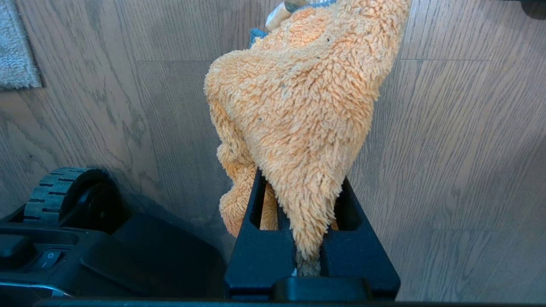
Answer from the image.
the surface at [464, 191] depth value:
48.4 cm
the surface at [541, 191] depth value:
47.8 cm
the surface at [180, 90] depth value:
42.0 cm
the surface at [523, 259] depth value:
54.9 cm
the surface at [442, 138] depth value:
44.1 cm
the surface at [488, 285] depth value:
58.7 cm
